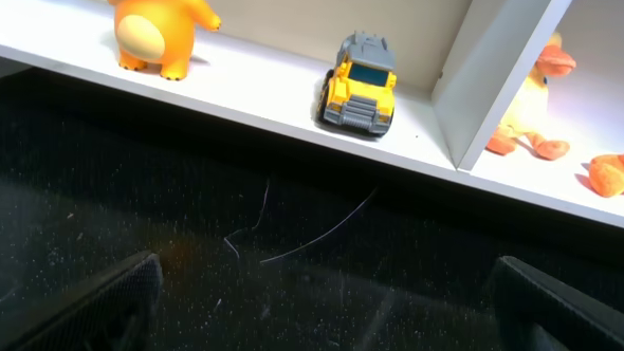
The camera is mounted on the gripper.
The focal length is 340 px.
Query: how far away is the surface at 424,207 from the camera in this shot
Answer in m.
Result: 0.407 m
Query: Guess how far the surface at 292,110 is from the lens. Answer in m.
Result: 0.321 m
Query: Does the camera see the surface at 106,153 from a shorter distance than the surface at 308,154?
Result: yes
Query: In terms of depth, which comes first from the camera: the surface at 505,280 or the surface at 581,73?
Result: the surface at 505,280
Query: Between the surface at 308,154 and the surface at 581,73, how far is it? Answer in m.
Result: 0.313 m
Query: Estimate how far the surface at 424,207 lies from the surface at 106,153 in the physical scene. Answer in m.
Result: 0.358 m
